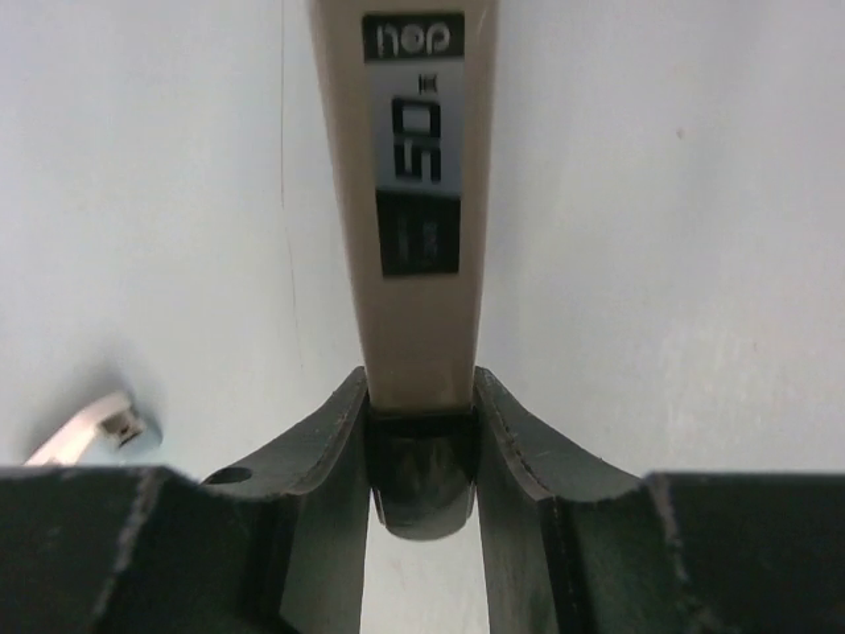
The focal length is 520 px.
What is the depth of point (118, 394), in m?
0.267
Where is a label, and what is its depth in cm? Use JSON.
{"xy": [412, 49], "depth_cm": 7.4}
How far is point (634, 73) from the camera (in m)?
0.180
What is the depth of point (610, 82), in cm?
18.3
